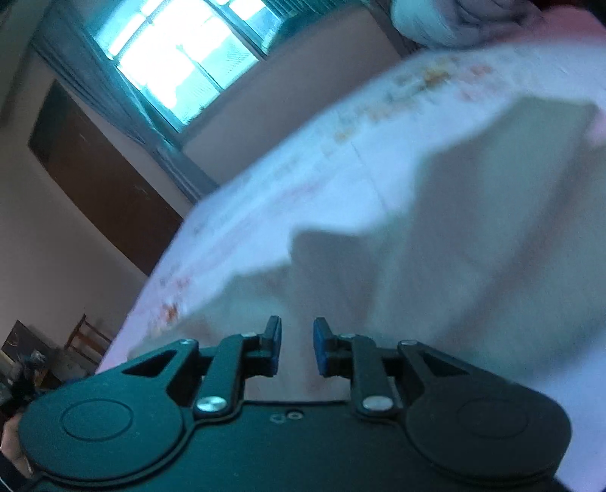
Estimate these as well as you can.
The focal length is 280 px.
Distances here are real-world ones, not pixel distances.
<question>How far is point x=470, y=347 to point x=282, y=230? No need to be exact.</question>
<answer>37 centimeters.</answer>
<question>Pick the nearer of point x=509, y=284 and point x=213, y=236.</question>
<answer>Point x=509, y=284.</answer>
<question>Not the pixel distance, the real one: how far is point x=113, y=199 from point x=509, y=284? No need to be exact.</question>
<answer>250 centimeters.</answer>
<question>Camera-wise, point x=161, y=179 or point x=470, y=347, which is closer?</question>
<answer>Point x=470, y=347.</answer>
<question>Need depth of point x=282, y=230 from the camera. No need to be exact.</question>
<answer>48 centimeters.</answer>
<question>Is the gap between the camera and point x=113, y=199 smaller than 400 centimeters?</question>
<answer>Yes.</answer>
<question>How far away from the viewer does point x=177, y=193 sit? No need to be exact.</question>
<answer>188 centimeters.</answer>
